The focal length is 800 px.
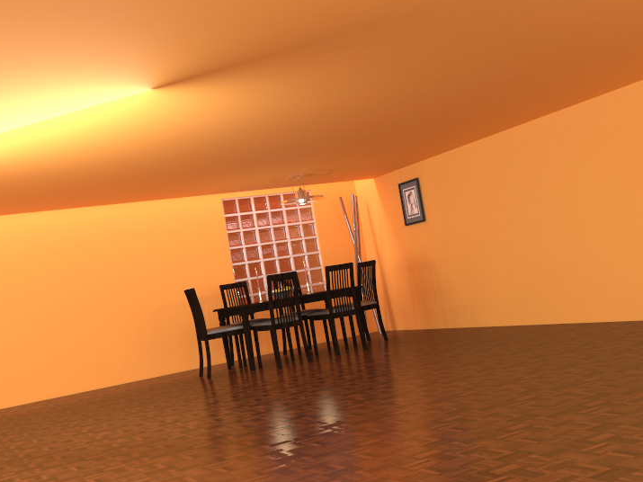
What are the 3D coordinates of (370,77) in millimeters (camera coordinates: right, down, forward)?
(267, -882, 4309)

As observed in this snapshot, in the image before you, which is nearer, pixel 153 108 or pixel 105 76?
pixel 105 76

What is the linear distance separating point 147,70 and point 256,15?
2.32 ft

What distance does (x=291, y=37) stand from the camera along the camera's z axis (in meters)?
3.38

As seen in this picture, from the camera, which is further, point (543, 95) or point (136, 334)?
point (136, 334)

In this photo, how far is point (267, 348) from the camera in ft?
28.1

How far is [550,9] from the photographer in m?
3.60

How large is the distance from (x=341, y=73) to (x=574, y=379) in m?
1.92

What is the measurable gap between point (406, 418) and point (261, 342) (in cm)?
504

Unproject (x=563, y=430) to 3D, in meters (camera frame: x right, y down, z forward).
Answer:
(0.88, 0.69, 2.89)

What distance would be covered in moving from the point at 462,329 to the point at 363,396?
3351 millimetres

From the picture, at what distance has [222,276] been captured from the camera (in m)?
8.42

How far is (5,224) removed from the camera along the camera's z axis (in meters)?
7.49

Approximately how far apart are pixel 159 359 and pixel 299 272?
1.82 metres

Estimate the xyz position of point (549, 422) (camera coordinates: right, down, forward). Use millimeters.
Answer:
(874, 693, 3055)

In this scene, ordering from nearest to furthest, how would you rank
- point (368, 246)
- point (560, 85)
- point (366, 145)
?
point (560, 85) → point (366, 145) → point (368, 246)

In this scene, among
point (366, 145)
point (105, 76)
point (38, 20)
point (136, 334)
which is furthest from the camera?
point (136, 334)

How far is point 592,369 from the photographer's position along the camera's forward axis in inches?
162

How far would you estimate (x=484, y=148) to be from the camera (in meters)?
7.24

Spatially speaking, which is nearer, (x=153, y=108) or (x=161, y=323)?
(x=153, y=108)

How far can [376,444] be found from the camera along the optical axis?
3.16m

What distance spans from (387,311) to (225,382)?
10.0 feet

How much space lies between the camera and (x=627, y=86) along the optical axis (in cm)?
580
